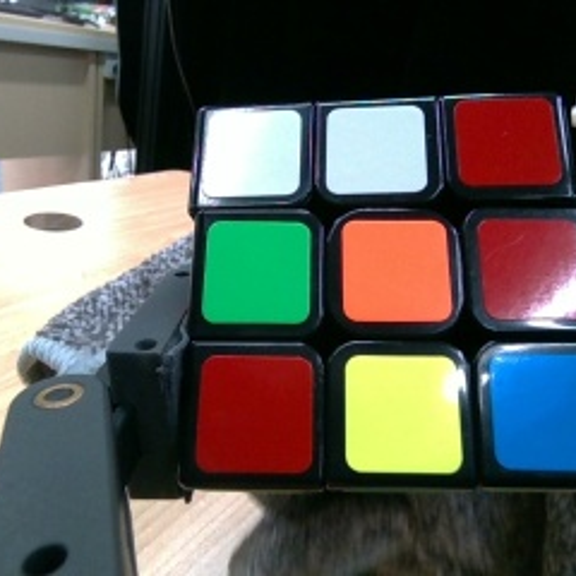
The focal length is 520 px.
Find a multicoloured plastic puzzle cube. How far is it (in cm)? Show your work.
Location: (394, 370)
Endpoints: (396, 102), (396, 488)
Span in pixels = 488 − 102 = 386 px
Actual span ≈ 6.2 cm
Depth = focal length × actual span / span in pixels = 520 × 6.2 / 386 = 8.4 cm
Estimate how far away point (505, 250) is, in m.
0.082
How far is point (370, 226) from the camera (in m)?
0.083
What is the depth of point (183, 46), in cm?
137.9
